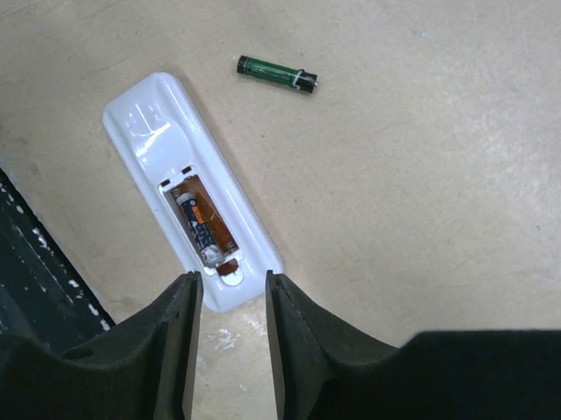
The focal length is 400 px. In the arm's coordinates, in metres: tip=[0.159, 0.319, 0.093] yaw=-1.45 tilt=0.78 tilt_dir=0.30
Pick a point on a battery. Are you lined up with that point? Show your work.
Battery: pixel (295, 78)
Going straight down, the gripper lands at: (255, 248)
Gap right in the picture ≈ 0.021 m
Gap up in the picture ≈ 0.088 m
Picture right, in the arm's axes = (cos(yaw), sin(yaw)) = (cos(-1.45), sin(-1.45)) = (0.121, -0.993)
Picture up, in the arm's axes = (-sin(yaw), cos(yaw)) = (0.993, 0.121)
Move = gap right × picture right + gap up × picture up = 0.021 × (0.121, -0.993) + 0.088 × (0.993, 0.121) = (0.090, -0.010) m
Goal = tip + move = (0.159, 0.319) + (0.090, -0.010) = (0.249, 0.309) m
Length of the move = √(0.090² + (-0.010)²) = 0.091 m
Lined up (within 0.02 m)? 0.091 ≥ 0.02, so no
